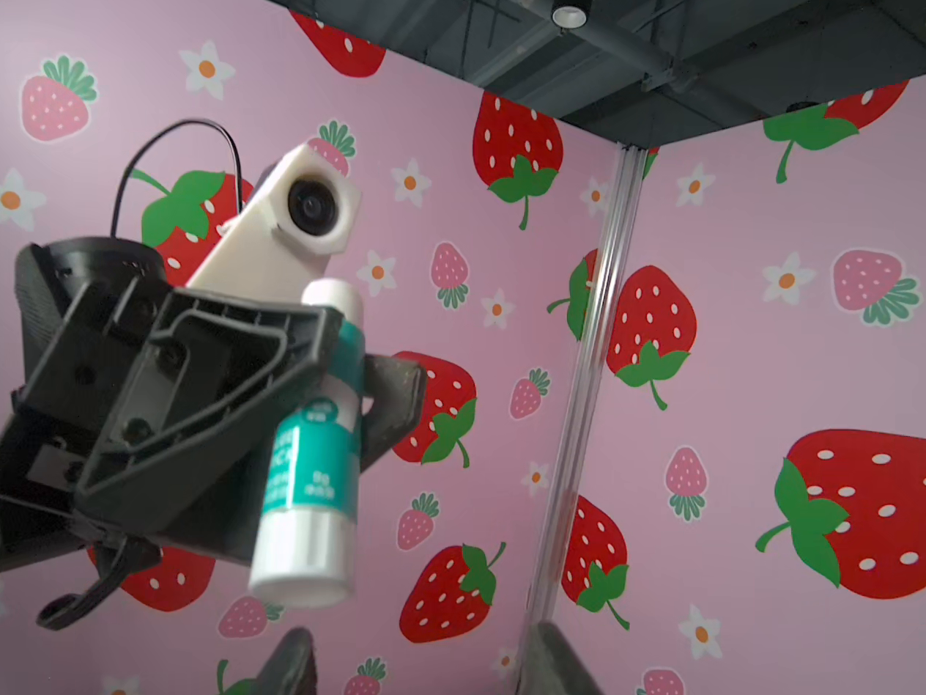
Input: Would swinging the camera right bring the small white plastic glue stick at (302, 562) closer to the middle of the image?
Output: no
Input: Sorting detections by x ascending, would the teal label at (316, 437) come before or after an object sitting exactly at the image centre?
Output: before
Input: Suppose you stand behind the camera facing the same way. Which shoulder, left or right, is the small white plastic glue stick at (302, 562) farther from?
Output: right
